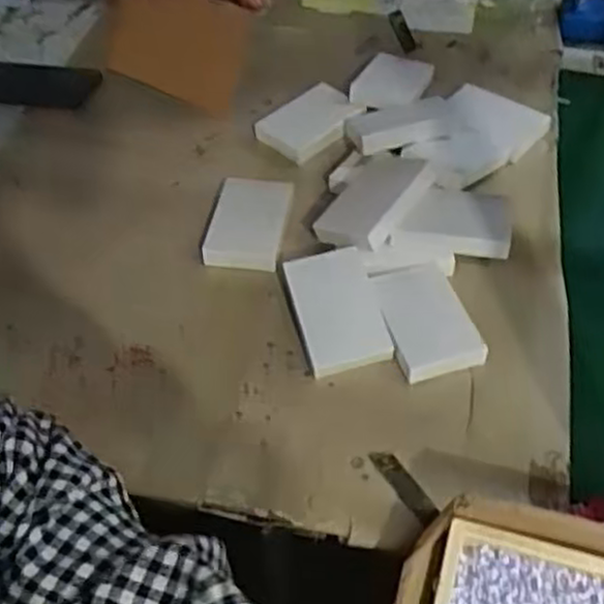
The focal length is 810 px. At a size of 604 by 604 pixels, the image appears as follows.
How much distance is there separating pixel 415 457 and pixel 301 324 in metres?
0.162

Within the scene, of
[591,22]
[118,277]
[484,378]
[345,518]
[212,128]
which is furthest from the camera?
[591,22]

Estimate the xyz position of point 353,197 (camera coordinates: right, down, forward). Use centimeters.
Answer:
(5.1, -10.5, 80.9)

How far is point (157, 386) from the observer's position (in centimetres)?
71.0

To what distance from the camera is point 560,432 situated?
64.4 cm

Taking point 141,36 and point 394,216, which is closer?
point 394,216

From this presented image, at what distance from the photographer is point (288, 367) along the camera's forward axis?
0.710 m

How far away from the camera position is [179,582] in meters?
0.320

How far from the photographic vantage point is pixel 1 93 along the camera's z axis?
100.9 cm

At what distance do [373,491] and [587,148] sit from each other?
0.535 meters

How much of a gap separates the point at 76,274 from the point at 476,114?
46.9cm

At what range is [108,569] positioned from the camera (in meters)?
0.338

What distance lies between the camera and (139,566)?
32.6cm

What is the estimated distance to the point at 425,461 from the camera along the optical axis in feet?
2.110

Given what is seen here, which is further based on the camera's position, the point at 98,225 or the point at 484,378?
the point at 98,225

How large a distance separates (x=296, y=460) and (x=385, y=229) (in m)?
0.237

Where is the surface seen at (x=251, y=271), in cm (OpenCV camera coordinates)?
(-4.9, -3.0, 78.4)

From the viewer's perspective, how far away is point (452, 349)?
2.262 ft

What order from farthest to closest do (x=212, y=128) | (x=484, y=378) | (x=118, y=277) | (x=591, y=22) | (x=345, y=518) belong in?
(x=591, y=22) → (x=212, y=128) → (x=118, y=277) → (x=484, y=378) → (x=345, y=518)

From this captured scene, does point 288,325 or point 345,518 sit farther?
point 288,325

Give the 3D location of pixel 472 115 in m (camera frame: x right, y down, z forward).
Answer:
(0.190, -0.208, 0.897)

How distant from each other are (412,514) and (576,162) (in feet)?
1.682

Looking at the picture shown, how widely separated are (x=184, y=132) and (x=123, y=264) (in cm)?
20.2
